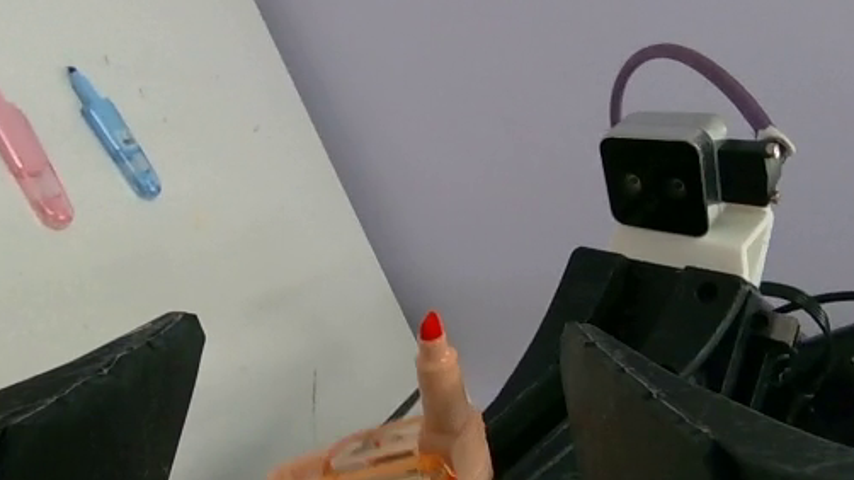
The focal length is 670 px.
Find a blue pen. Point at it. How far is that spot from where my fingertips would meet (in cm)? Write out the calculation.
Where the fingertips would meet: at (375, 332), depth ≈ 14.9 cm
Blue pen: at (102, 116), depth ≈ 50.3 cm
Ahead = object depth - fingertip depth = 50.3 - 14.9 = 35.4 cm
Right of the fingertips ≈ -22.1 cm
Down from the fingertips ≈ -12.4 cm
Distance = √(ahead² + right² + down²) = √(35.4² + (-22.1)² + (-12.4)²) = 43.5 cm
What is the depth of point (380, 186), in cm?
83.8
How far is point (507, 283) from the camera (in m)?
0.80
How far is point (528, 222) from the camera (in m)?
0.77
